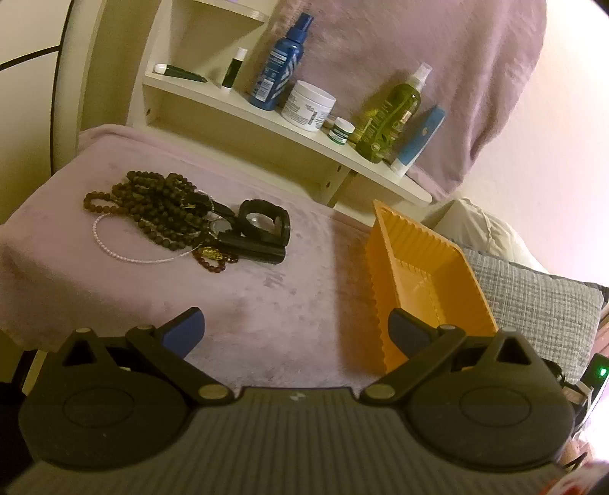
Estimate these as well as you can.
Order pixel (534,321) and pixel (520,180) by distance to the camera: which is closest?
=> pixel (534,321)
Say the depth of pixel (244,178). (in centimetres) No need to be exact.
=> approximately 39 centimeters
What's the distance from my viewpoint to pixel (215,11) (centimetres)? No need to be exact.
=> approximately 31 centimeters
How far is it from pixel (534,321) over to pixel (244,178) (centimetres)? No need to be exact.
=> approximately 53 centimeters
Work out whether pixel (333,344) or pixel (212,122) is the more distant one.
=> pixel (212,122)
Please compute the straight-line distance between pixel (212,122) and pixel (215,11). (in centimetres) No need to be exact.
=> approximately 19 centimeters
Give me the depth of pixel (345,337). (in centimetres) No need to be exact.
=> approximately 28 centimeters
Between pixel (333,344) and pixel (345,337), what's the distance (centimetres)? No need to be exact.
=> approximately 2 centimeters
